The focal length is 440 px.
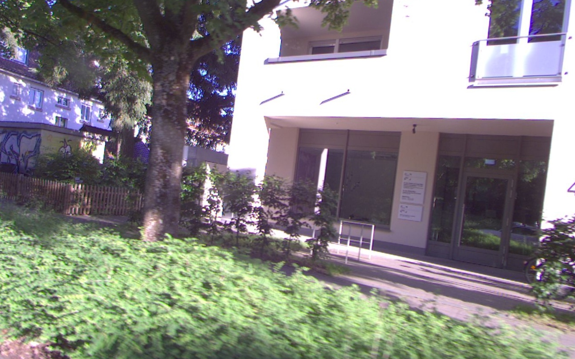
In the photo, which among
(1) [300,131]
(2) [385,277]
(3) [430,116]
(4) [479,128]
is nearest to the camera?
(2) [385,277]

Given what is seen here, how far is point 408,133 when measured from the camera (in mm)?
13734

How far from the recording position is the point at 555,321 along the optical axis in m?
6.21

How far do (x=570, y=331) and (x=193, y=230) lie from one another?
6.93 metres

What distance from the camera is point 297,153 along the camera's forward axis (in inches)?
622

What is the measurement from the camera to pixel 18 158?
17.9 m

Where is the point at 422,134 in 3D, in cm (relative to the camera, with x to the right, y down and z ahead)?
(410, -131, 1348)

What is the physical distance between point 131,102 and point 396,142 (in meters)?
12.5

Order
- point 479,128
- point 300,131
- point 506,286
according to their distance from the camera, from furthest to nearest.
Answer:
point 300,131, point 479,128, point 506,286

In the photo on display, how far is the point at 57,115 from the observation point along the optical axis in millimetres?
31788

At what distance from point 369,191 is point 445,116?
6833 mm

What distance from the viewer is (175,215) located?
15.6 ft

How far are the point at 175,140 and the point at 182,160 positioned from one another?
22 centimetres

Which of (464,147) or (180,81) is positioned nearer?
(180,81)

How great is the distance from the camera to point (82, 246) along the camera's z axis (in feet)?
14.7

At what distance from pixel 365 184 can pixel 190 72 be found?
13.5m

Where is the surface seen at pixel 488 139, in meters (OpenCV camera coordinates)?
(5.73, -1.07, 12.74)

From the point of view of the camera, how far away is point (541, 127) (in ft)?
36.1

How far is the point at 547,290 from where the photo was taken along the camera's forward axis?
20.4 ft

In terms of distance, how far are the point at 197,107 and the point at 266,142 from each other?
8.74 m

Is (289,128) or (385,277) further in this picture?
(289,128)

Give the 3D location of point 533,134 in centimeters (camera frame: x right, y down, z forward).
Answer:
(652, -115, 1188)

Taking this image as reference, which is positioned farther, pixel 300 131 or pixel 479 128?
pixel 300 131
